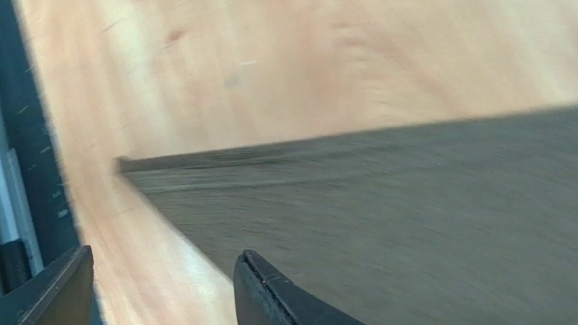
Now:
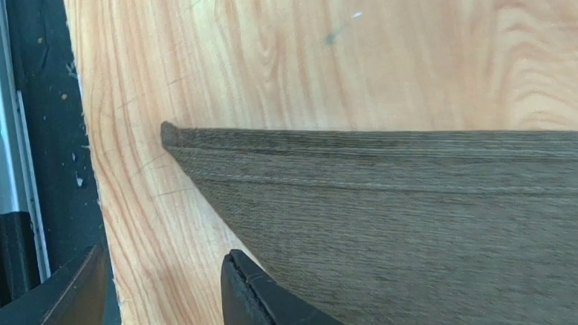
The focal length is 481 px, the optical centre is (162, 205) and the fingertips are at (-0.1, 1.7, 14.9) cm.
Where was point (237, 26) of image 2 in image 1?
[165, 80]
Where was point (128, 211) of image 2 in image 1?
[101, 227]
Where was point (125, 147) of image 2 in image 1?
[93, 180]
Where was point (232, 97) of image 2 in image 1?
[168, 133]
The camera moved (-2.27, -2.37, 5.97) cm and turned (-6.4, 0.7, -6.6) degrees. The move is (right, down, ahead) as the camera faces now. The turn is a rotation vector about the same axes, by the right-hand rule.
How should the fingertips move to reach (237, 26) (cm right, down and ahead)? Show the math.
In image 1: (165, 80)
Lens distortion: small
Without the rotation = (165, 80) rotated by (6.4, -0.7, 6.6) degrees = (177, 22)
Shift in x = 177 - 237 = -60 px
Pixels from centre = 177 - 162 = 15 px
Depth = (focal length · move right - pixels from centre · move ahead) / shift = (481 · (-2.27) - 15 · 5.97) / (-60) = (-1091.87 - 89.55) / (-60) = -1181.42 / (-60) = 19.7 cm
Right of the camera = (x - centre x) · depth / focal length = (237 - 162) · 19.7 / 481 = 3.1 cm
Down from the camera = (y - centre y) · depth / focal length = (26 - 205) · 19.7 / 481 = -7.3 cm
Offset = (right, down, depth) - fingertips = (3.1, -7.3, 19.7) - (-0.1, 1.7, 14.9) = (3.2, -9.0, 4.8) cm
If I closed now, would that point be between the fingertips? no
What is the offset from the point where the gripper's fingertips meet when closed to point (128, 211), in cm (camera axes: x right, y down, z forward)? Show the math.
In image 1: (101, 227)
Lens distortion: small
Without the rotation = (101, 227) rotated by (6.4, -0.7, 6.6) degrees = (96, 166)
Shift in y = 166 - 211 = -45 px
Pixels from centre = 166 - 205 = -39 px
Depth = (focal length · move down - pixels from centre · move ahead) / shift = (481 · (-2.37) - (-39) · 5.97) / (-45) = (-1139.97 - (-232.83)) / (-45) = -907.14 / (-45) = 20.2 cm
Right of the camera = (x - centre x) · depth / focal length = (128 - 162) · 20.2 / 481 = -1.4 cm
Down from the camera = (y - centre y) · depth / focal length = (211 - 205) · 20.2 / 481 = 0.3 cm
Offset = (right, down, depth) - fingertips = (-1.4, 0.3, 20.2) - (-0.1, 1.7, 14.9) = (-1.3, -1.4, 5.3) cm
If I closed now, would that point be between the fingertips? no
